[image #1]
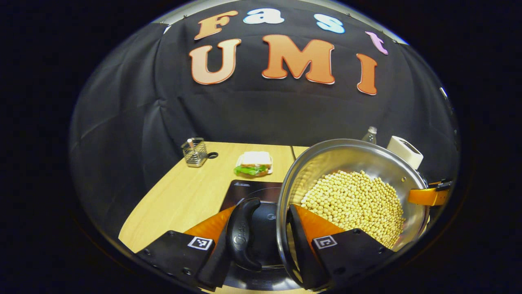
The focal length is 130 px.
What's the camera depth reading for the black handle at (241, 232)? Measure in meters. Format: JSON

{"answer_m": 0.080}

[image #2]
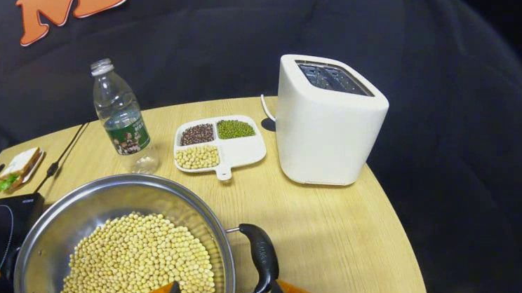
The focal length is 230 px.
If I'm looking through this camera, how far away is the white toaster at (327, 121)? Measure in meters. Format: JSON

{"answer_m": 0.247}

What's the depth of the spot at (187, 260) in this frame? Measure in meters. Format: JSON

{"answer_m": 0.194}

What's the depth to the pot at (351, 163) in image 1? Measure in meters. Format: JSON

{"answer_m": 0.203}

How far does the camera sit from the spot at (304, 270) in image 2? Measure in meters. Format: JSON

{"answer_m": 0.193}

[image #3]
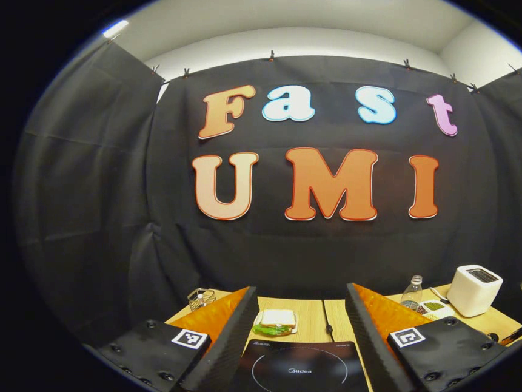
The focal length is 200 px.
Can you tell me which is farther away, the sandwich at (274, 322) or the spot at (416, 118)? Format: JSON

{"answer": "spot at (416, 118)"}

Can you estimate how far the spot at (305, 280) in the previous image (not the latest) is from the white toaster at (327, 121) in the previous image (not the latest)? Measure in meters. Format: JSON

{"answer_m": 0.185}

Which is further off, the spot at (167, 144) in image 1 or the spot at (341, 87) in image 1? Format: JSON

{"answer": "spot at (167, 144) in image 1"}

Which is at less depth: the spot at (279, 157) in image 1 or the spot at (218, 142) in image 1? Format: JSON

{"answer": "spot at (279, 157) in image 1"}

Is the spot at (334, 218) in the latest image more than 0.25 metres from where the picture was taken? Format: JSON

{"answer": true}

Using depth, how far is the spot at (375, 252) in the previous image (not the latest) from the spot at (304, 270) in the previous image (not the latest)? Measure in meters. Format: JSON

{"answer_m": 0.090}

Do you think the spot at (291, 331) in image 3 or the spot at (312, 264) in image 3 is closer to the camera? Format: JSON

{"answer": "spot at (291, 331) in image 3"}

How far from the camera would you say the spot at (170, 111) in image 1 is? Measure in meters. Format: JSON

{"answer_m": 0.589}

